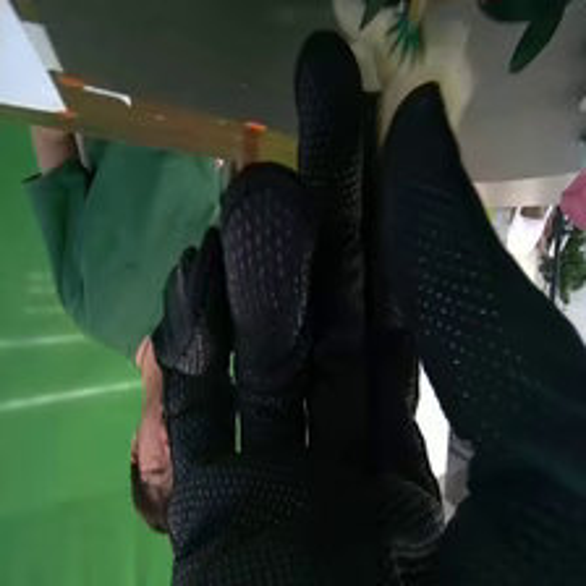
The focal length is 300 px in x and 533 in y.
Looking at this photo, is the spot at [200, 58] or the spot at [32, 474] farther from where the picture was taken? The spot at [32, 474].
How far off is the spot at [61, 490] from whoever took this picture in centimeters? Approx. 94.8 centimeters.
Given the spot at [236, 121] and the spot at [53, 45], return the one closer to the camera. The spot at [53, 45].
